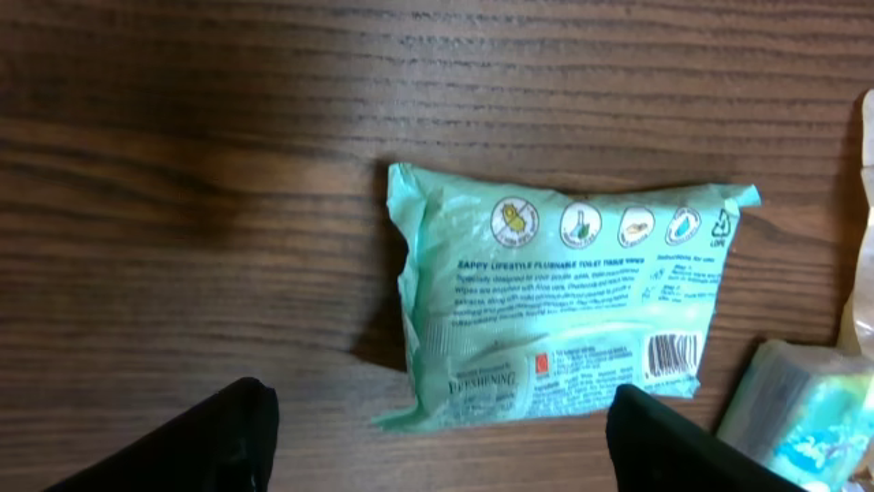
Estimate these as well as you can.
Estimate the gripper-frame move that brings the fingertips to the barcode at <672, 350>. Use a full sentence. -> In the end effector's own frame, reaching the barcode at <672, 350> takes a move of 79 mm to the right, 23 mm down and 46 mm forward.
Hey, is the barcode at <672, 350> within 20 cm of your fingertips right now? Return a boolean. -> true
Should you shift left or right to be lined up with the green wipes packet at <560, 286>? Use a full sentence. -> To grasp the green wipes packet at <560, 286>, the jaws have to slide right.
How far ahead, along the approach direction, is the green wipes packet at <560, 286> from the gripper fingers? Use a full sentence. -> The fingertips would come level with the green wipes packet at <560, 286> after a forward move of 35 mm.
